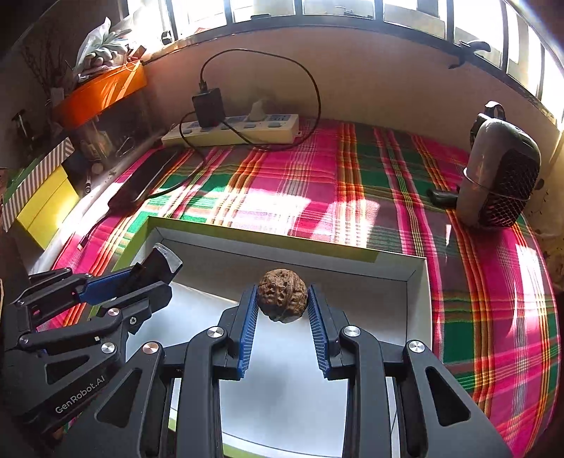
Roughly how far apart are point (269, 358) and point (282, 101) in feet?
1.406

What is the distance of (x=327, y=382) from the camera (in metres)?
0.118

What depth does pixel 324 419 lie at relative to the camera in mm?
101

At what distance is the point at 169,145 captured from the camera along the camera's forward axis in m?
0.347

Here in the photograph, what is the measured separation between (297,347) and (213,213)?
0.158 meters

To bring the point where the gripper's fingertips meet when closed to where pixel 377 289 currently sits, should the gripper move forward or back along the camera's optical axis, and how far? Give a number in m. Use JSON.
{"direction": "forward", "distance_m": 0.026}

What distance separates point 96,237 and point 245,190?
227 mm

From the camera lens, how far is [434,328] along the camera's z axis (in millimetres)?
130

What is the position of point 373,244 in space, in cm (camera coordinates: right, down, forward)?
(8.5, 0.8, 18.6)

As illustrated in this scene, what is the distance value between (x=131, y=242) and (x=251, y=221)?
120 millimetres

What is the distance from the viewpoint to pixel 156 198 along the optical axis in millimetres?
260

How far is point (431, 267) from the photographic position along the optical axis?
0.164 metres

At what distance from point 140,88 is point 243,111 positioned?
265 millimetres

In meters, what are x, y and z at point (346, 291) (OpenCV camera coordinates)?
(0.051, 0.042, 0.158)

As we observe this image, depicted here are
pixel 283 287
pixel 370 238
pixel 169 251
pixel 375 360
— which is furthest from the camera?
pixel 370 238

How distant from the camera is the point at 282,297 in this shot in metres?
0.106

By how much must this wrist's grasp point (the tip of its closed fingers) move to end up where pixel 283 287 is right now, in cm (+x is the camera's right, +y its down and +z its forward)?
(0.0, -1.1, -2.1)

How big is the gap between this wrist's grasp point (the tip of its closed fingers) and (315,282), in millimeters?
45

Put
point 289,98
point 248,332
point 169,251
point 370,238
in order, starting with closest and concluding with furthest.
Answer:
point 248,332
point 169,251
point 370,238
point 289,98

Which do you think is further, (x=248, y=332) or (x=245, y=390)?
(x=245, y=390)

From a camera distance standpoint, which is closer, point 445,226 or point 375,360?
point 375,360

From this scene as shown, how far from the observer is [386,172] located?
0.844ft

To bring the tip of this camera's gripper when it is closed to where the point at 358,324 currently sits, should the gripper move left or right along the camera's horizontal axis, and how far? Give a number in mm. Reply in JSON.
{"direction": "right", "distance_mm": 55}

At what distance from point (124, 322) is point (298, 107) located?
0.435m

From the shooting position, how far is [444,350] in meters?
0.116

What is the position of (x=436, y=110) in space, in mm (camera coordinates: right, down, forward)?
(299, -241, 282)

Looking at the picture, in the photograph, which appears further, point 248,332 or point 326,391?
point 326,391
